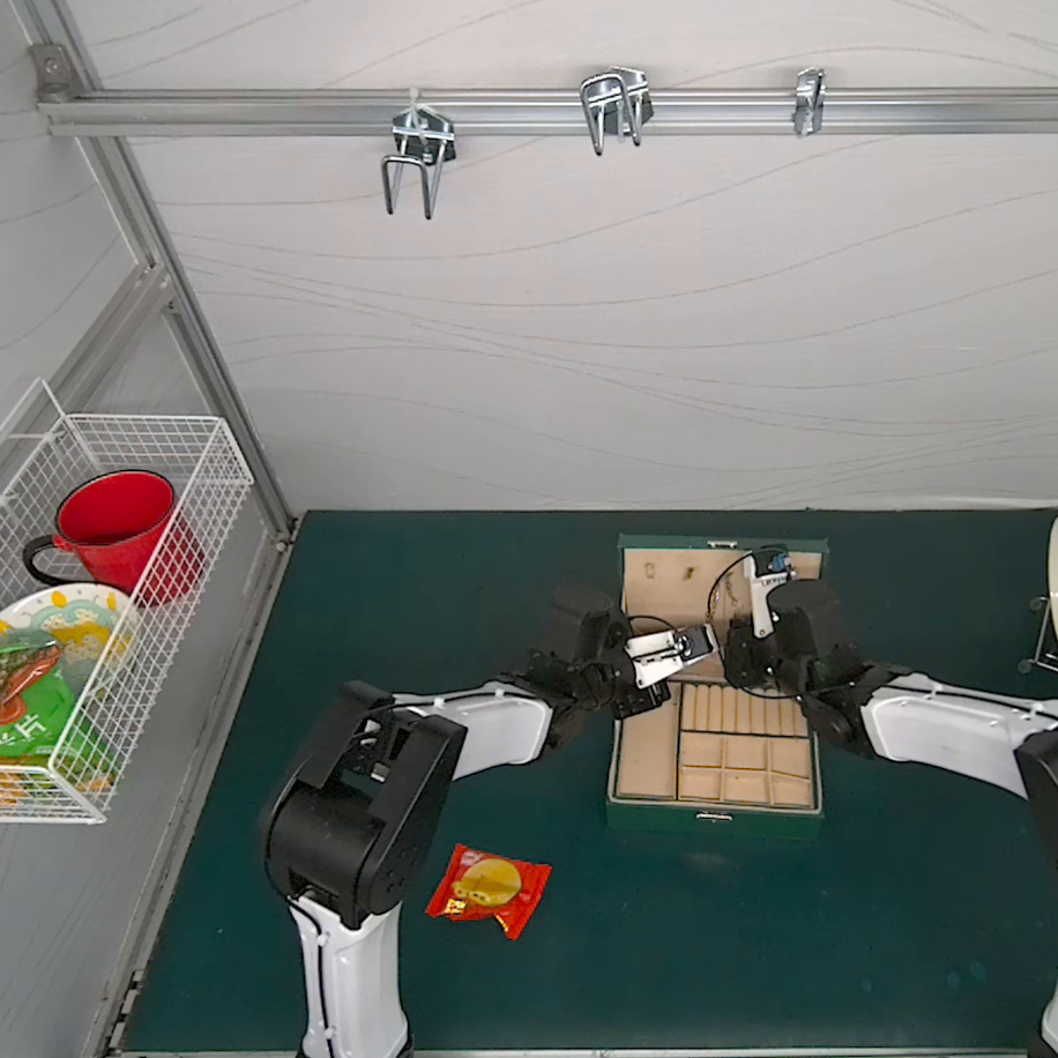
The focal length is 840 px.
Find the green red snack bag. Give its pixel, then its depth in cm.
(14, 700), 55.4 cm
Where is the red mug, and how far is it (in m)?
(125, 522), 0.683 m
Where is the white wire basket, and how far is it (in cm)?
(19, 662), 56.5 cm
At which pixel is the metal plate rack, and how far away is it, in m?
(1047, 657), 1.040 m
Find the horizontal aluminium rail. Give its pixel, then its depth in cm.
(58, 110), 78.1 cm
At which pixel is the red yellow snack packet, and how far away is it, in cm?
(474, 884), 86.9 cm
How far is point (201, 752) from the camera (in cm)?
104.5
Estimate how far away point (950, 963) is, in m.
0.838
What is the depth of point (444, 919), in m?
0.843
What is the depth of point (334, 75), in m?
0.820
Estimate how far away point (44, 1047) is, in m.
0.783
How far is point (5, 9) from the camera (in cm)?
74.3
